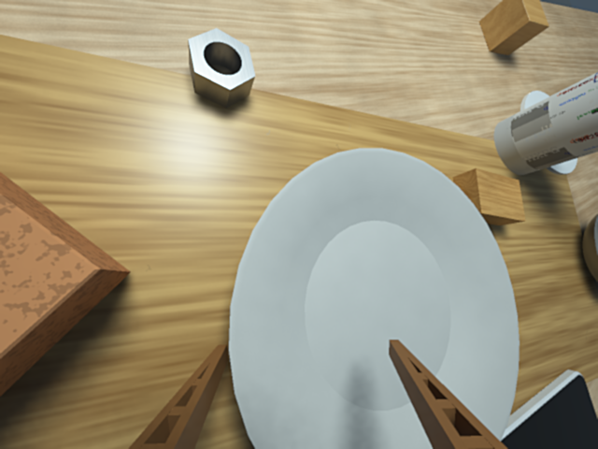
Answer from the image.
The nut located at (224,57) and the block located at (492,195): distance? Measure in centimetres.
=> 21.8 centimetres
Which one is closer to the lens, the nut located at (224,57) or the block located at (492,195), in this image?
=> the nut
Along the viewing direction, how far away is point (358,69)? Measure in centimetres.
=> 20.0 centimetres
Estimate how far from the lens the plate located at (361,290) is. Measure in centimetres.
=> 15.8 centimetres
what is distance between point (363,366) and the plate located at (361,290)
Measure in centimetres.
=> 4.3 centimetres
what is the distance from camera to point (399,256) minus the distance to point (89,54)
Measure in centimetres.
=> 4.6 centimetres
